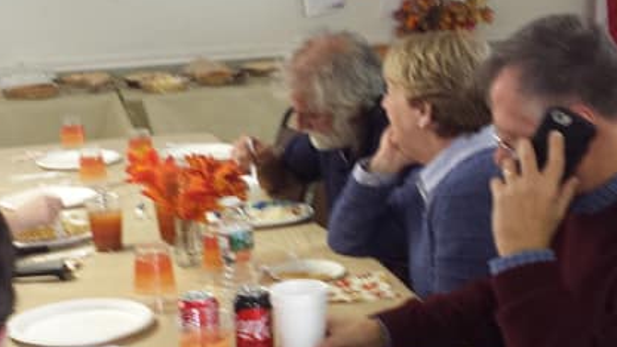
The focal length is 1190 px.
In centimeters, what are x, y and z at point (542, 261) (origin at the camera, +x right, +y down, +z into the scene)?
(35, 13, 175)

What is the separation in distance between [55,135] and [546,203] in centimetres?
357

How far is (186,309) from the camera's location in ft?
6.11

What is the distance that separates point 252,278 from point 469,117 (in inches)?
24.6

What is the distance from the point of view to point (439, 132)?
2726 millimetres

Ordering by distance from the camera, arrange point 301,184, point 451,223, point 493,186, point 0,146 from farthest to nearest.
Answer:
point 0,146
point 301,184
point 451,223
point 493,186

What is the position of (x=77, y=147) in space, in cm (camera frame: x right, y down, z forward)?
(-82, -9, 431)

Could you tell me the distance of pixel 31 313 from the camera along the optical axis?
2.29 metres

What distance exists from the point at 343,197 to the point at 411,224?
183 mm

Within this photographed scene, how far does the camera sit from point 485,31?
5.92 metres

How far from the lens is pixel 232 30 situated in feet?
18.6

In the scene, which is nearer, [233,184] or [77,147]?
[233,184]

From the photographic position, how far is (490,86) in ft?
7.03

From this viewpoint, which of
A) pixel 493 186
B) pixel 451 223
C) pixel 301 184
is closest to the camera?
pixel 493 186

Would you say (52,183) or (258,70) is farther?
(258,70)

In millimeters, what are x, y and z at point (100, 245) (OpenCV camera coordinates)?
(-499, 173, 2859)

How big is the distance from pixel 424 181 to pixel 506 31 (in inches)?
137

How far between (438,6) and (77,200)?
2.72 meters

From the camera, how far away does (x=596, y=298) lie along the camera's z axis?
1892 millimetres

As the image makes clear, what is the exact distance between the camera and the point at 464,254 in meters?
2.38

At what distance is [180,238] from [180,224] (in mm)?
35

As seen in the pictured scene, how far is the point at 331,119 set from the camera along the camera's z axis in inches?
131
